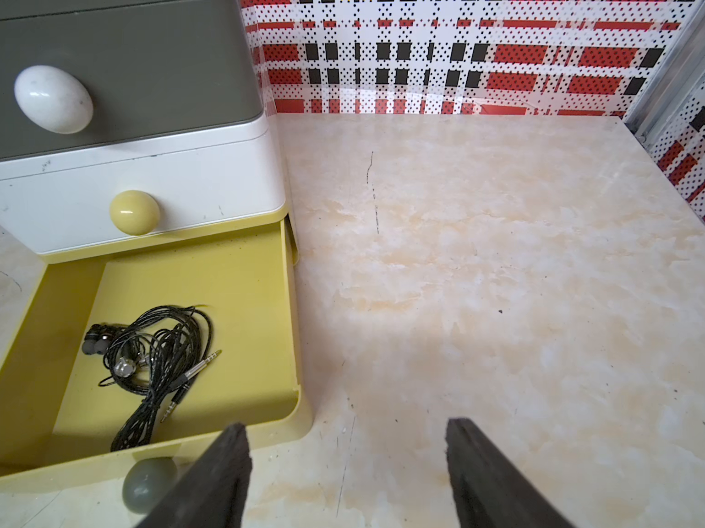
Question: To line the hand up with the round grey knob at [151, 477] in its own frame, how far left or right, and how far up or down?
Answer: 11.6 centimeters left, then 9.6 centimeters down

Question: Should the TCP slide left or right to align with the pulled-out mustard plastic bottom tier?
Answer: left

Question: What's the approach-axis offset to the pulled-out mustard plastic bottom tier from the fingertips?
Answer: 9.4 centimeters

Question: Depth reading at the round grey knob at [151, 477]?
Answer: 18.2 centimeters

